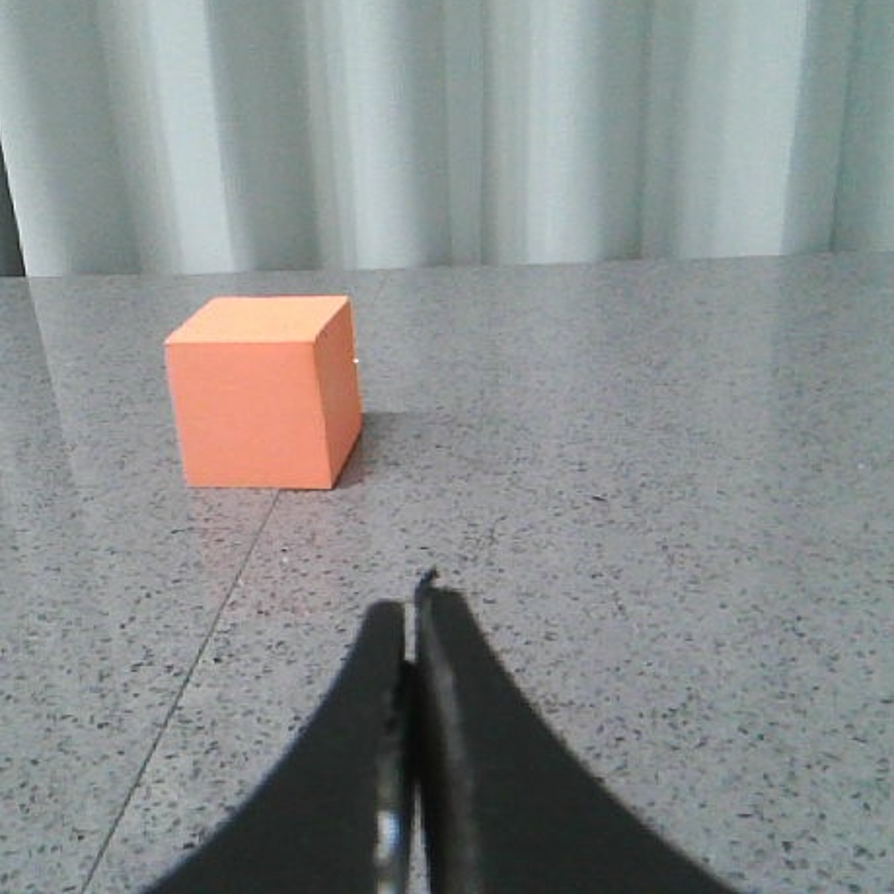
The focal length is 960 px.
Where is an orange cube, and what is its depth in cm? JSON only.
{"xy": [260, 367], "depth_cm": 36.4}
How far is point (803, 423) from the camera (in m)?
0.412
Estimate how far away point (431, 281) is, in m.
0.665
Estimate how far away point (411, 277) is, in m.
0.673
